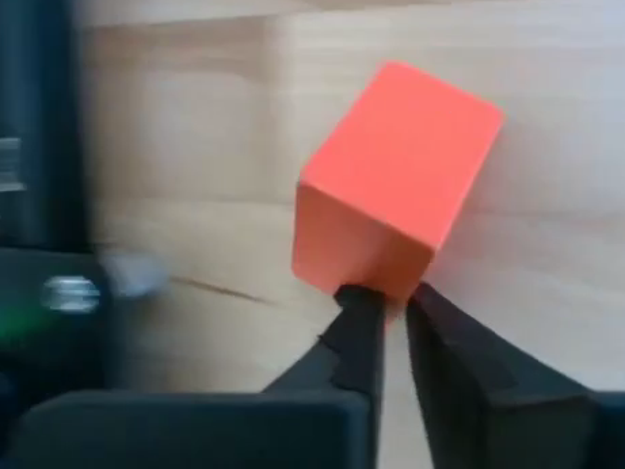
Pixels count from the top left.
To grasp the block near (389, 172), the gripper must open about 29 millimeters.
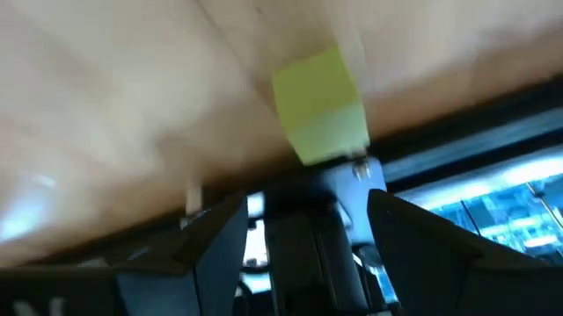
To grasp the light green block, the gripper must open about 29 millimeters.
